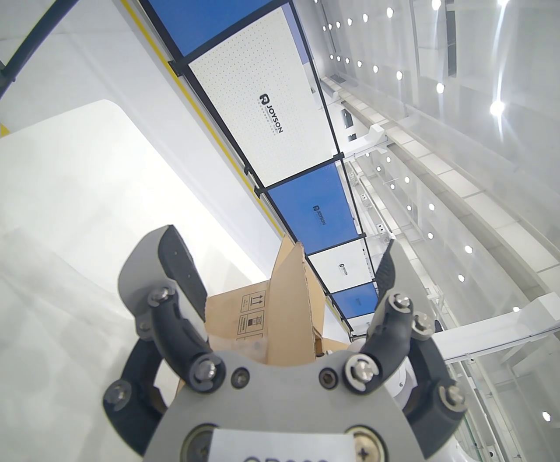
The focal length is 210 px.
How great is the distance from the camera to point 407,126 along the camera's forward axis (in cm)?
641.2

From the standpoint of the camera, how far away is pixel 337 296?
451.5 cm

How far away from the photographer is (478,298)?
5666 mm

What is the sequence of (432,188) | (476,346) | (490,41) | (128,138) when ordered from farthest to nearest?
(432,188), (476,346), (490,41), (128,138)

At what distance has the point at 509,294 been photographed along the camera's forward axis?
4590mm

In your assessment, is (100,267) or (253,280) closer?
(100,267)

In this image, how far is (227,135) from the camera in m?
2.27

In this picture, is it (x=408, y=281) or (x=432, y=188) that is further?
(x=432, y=188)

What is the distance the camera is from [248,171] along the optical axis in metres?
2.60

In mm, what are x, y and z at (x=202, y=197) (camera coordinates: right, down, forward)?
(-644, -267, 1605)

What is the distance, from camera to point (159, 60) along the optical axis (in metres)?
1.62

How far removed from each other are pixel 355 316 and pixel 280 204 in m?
3.77

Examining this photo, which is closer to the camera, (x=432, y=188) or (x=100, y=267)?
(x=100, y=267)

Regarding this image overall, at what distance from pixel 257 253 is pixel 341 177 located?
143.2cm

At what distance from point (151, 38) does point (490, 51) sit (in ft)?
18.32

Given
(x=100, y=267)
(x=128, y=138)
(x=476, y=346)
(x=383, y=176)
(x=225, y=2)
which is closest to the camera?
(x=100, y=267)

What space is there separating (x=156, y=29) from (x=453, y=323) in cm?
899.7

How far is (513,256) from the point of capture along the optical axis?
428.6 centimetres

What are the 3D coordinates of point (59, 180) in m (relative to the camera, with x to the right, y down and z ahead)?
(-0.302, -0.068, 0.259)

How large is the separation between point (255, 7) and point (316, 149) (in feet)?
4.38

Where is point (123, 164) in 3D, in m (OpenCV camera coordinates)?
(-0.289, -0.119, 0.359)

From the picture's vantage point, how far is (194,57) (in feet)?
5.86

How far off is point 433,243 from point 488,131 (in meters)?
3.70
